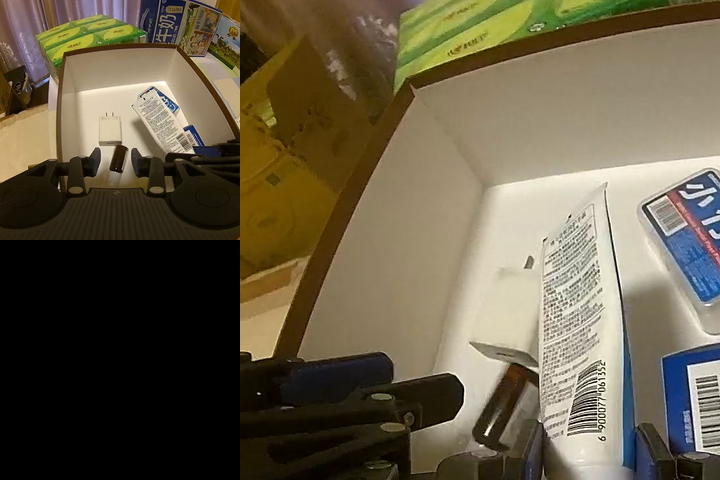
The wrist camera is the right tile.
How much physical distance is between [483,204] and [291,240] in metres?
0.83

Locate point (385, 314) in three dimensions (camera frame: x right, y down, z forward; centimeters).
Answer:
(-5.6, 4.2, 28.0)

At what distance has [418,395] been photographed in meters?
0.16

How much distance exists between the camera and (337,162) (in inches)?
39.60

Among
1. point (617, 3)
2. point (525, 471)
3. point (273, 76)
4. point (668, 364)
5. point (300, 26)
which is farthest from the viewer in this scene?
point (300, 26)

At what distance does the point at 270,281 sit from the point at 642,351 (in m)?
1.02

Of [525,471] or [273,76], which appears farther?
[273,76]

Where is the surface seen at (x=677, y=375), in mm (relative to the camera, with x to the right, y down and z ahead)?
(72, 50, 164)

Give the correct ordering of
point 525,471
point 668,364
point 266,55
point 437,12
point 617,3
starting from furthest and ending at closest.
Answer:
point 266,55 → point 437,12 → point 617,3 → point 668,364 → point 525,471

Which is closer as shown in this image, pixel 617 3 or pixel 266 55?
pixel 617 3

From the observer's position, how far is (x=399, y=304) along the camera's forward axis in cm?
29.0

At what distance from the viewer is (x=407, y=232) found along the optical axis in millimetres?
306

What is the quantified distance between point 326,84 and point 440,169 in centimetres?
80.0

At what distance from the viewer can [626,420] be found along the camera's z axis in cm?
11.7

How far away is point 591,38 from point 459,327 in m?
0.20

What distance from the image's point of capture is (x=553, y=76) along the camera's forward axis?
0.28m

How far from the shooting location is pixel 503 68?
0.29 m

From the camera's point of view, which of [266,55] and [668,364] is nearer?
[668,364]

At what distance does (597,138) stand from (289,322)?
221 mm

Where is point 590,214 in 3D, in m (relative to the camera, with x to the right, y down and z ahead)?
(0.040, -0.009, 0.176)

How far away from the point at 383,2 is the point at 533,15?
3.973 ft

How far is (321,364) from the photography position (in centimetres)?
19.1

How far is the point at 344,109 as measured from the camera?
1.07 meters
